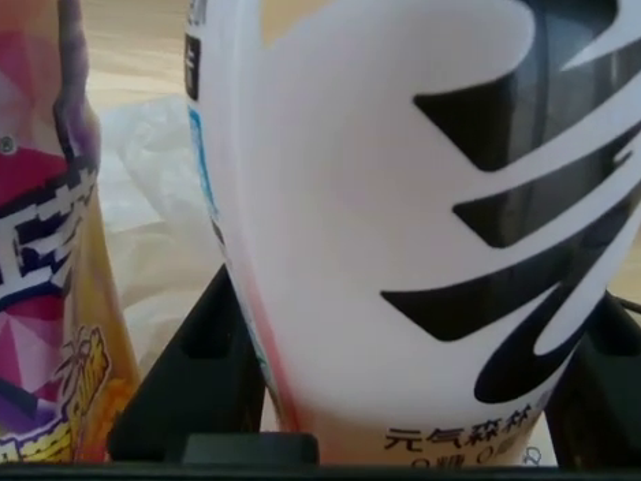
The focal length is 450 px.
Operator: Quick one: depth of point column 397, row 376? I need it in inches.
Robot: Approximately 2.6 in
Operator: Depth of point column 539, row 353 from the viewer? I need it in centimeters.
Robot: Approximately 6.6 cm
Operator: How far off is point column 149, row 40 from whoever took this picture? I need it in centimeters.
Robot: Approximately 36.8 cm
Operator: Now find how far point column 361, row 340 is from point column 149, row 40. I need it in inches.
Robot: Approximately 14.8 in
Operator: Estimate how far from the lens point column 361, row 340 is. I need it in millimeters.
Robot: Approximately 64 mm
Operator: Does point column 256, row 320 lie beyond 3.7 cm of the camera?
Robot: Yes
